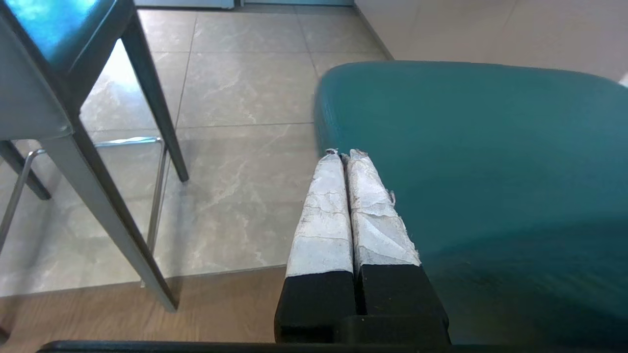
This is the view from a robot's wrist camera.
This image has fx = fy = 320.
Query: The spot at pixel (129,249) or the spot at pixel (588,187): which one is nearer the camera?
Result: The spot at pixel (588,187)
Query: Can you tell if the spot at pixel (156,134) is closer to the camera than the spot at pixel (479,35)?
Result: No
Query: Quick one: depth of the spot at pixel (609,45)? Round it. Say it as you would aloud.
Result: Twenty-four inches
Query: How far away does the spot at pixel (187,100) sit from the point where this was shot? Round it. Say it as you would aloud.
Result: Fifty-two inches
Query: What's the distance from my viewpoint to the spot at pixel (112,128)? Round it. Say it as you would aloud.
Result: Forty-six inches
